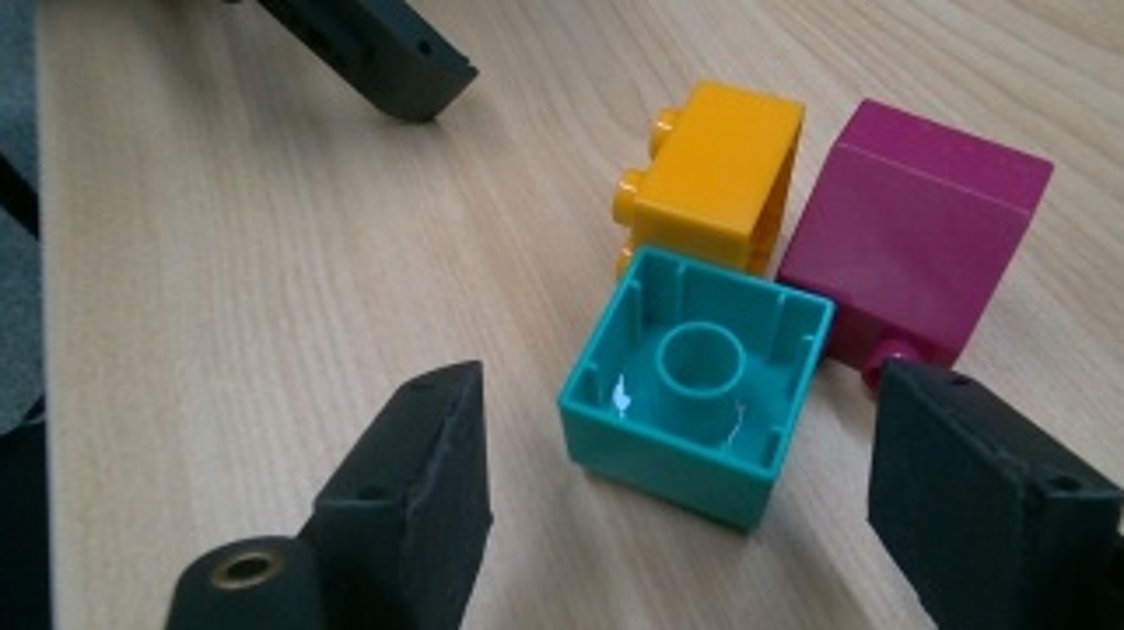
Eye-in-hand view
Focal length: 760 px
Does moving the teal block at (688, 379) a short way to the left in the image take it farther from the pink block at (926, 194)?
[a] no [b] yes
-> b
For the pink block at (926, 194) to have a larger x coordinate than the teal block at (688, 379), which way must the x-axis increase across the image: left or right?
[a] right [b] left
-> a
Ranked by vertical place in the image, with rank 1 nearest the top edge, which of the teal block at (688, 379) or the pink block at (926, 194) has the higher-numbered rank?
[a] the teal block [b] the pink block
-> a
